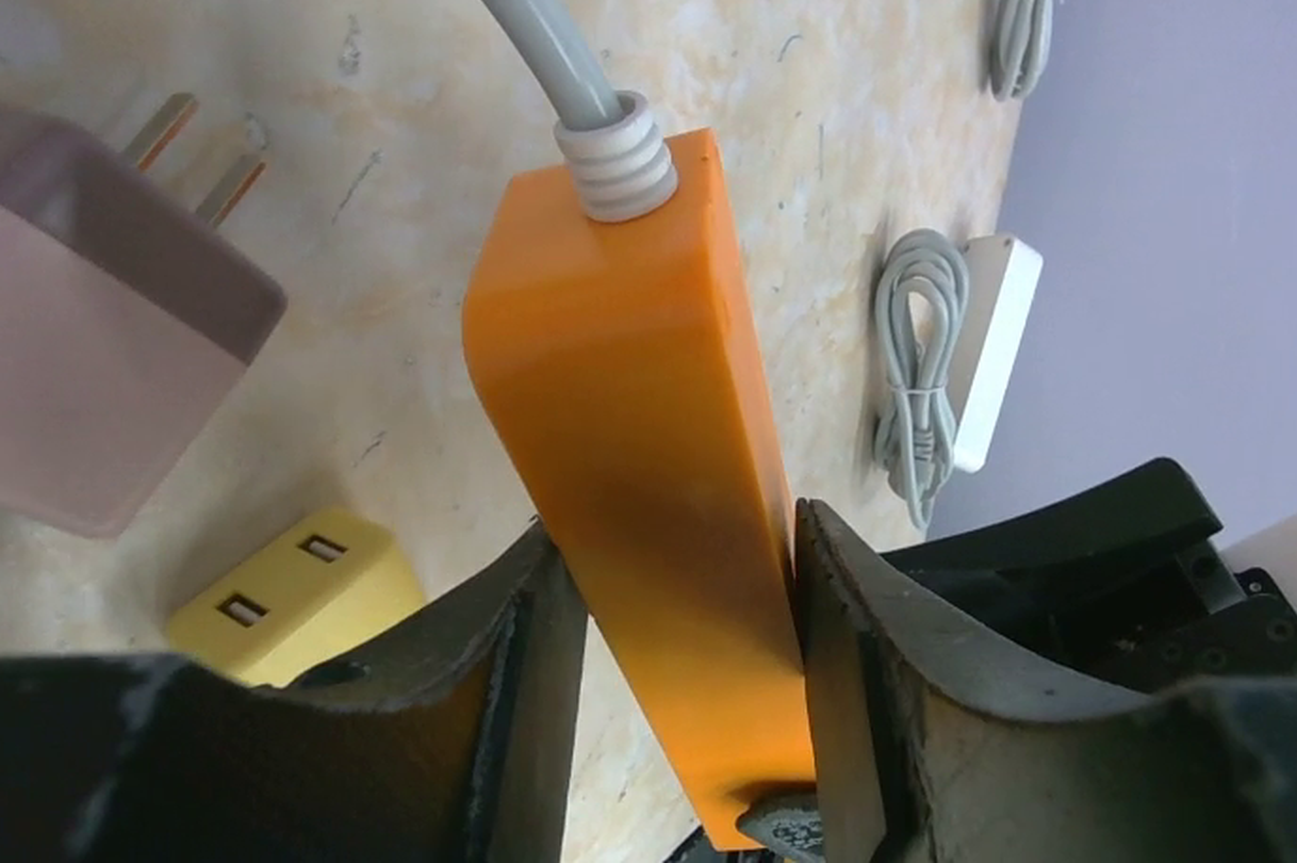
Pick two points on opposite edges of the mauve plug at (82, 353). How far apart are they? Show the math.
Real span ~ 5.4 cm
Edges: (82, 130), (82, 534)
Span in pixels = 534 - 130 = 404 px
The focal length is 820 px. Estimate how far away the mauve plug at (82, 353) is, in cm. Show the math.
Depth = focal length * real span / span in pixels = 820 * 5.4 / 404 = 11.0 cm
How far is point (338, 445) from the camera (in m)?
0.17
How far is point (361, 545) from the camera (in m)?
0.16
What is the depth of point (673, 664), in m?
0.13
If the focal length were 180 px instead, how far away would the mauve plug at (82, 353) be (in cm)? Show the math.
Depth = focal length * real span / span in pixels = 180 * 5.4 / 404 = 2.4 cm
